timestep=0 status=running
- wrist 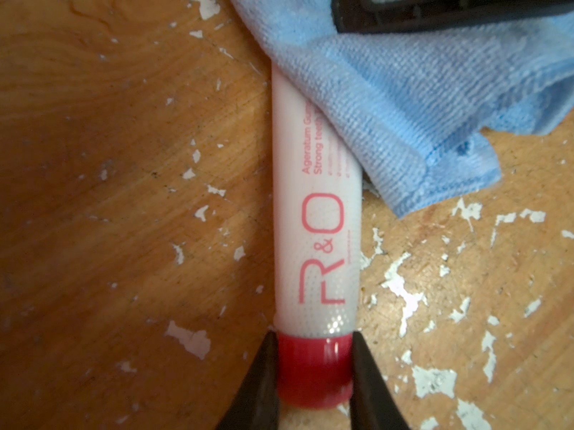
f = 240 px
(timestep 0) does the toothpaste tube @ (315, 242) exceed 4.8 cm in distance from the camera yes
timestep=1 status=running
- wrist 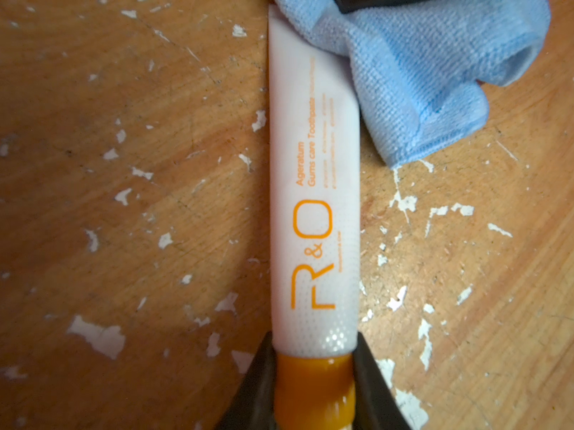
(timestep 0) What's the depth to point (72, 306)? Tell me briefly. The camera is separated from point (72, 306) by 10.3 cm.
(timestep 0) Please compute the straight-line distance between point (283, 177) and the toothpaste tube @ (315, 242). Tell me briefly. Measured point to point, point (283, 177) and the toothpaste tube @ (315, 242) are 2.5 cm apart.
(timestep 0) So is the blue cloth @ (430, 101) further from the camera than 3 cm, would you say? yes
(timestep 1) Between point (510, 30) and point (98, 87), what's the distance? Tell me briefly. Between point (510, 30) and point (98, 87), the distance is 16.1 cm.
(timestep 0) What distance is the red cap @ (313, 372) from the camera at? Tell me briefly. The range from the camera to the red cap @ (313, 372) is 7.8 cm.
